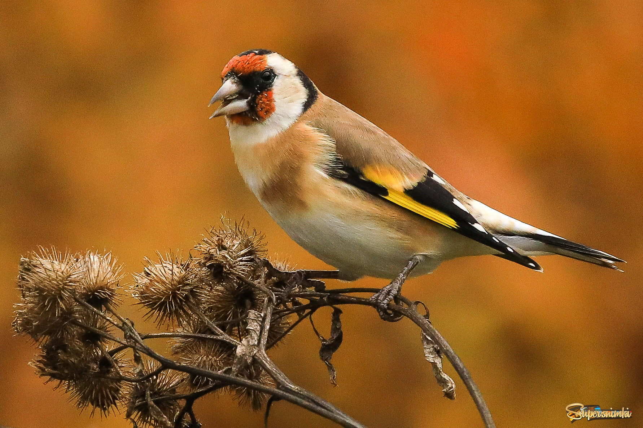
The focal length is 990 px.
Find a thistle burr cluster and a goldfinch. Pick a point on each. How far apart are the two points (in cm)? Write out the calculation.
Thistle burr cluster: pixel (71, 322), depth ≈ 24.2 cm
Goldfinch: pixel (358, 181), depth ≈ 29.4 cm
Difference in the image plane ≈ 8.1 cm
Depth difference = 29.4 − 24.2 = 5.2 cm
Total distance = √(difference in the image plane² + depth difference²) = √(8.1² + 5.2²) = 9.6 cm
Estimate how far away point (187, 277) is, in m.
0.262
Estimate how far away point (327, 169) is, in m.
0.293
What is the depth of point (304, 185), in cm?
28.9
